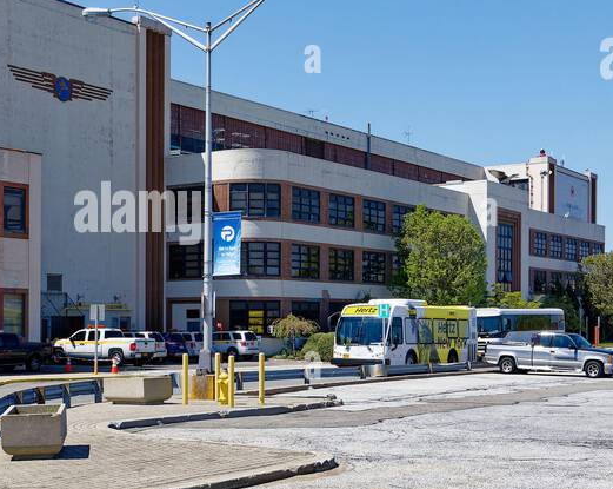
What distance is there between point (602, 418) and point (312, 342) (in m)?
34.3

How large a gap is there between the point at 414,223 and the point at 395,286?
4634mm

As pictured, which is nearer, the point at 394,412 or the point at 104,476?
the point at 104,476

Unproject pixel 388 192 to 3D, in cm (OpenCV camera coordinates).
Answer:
(573, -367, 7803)

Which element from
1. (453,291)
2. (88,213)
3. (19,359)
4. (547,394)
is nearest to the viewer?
(547,394)

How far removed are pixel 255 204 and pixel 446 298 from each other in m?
16.9

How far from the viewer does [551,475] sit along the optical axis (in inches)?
593

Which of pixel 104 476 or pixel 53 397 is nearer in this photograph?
pixel 104 476

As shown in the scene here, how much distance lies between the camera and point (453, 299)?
246 feet

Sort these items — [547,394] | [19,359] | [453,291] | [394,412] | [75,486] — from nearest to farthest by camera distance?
1. [75,486]
2. [394,412]
3. [547,394]
4. [19,359]
5. [453,291]

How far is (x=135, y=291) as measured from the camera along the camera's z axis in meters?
62.4

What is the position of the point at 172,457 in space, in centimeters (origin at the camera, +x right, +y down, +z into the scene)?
(-200, 320, 1583)

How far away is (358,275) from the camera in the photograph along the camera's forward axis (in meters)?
73.3

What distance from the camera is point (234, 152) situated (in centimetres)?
6501

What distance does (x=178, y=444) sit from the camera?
57.6ft

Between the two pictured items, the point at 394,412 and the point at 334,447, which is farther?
the point at 394,412

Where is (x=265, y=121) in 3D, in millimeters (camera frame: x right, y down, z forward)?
(-3073, -8981, 79029)

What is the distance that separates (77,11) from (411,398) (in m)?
37.2

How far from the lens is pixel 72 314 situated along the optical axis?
56834 millimetres

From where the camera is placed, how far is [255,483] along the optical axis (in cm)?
1385

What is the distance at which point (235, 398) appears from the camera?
28.0 m

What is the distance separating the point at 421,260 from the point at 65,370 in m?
33.5

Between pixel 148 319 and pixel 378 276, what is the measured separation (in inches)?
754
